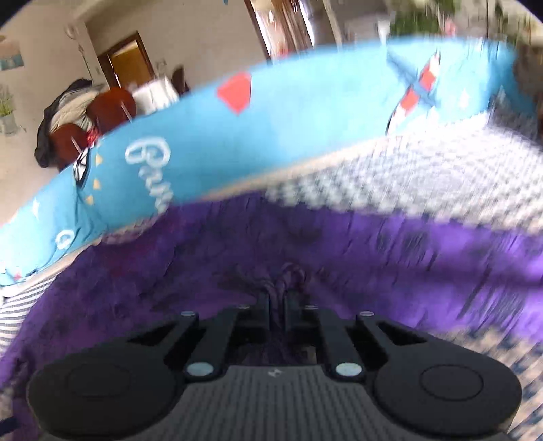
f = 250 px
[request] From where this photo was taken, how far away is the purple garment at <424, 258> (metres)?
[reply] Roughly 0.191 m from the viewpoint.
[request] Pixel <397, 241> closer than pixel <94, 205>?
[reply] Yes
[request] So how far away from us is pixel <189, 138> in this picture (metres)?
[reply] Looks like 0.374 m.
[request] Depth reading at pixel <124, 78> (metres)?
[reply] Maybe 3.119 m.
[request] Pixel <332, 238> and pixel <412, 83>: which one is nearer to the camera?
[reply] Should be pixel <332, 238>.
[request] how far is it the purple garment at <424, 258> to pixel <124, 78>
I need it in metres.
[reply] Roughly 4.774 m.
